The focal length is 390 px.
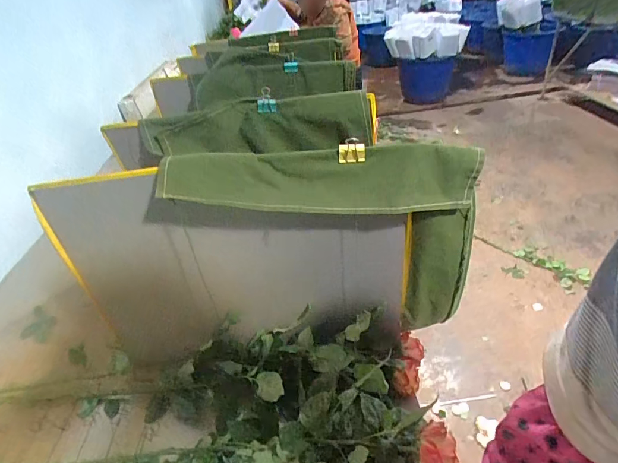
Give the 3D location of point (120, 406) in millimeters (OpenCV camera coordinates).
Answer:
(-322, 301, 662)

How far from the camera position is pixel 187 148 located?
2.250 feet

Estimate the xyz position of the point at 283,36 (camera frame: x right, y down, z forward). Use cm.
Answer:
(-7.0, -53.9, 106.7)

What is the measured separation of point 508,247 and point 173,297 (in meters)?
1.722

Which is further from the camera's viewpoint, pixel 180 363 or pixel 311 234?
pixel 180 363

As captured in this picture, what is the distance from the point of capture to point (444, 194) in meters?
0.490

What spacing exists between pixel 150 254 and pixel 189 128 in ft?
0.739

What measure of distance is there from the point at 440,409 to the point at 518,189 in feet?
4.545

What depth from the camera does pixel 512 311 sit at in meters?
1.608

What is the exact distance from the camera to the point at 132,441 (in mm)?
615

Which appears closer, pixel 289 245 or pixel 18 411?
pixel 289 245

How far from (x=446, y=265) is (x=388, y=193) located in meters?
0.172

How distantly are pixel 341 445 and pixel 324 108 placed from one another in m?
0.510

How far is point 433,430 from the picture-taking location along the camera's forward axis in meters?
0.457

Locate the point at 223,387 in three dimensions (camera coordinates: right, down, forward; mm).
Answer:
(-142, 259, 639)

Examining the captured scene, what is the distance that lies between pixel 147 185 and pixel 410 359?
0.482 m

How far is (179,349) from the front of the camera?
0.683m

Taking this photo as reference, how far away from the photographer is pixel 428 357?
1495 millimetres

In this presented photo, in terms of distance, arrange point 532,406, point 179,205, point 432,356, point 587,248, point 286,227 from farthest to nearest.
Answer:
point 587,248, point 432,356, point 286,227, point 179,205, point 532,406

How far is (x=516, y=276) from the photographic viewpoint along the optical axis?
174.4 centimetres

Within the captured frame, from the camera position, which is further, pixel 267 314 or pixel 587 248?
pixel 587 248

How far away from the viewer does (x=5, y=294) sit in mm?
897

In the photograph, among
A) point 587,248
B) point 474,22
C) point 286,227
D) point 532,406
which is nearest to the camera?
point 532,406
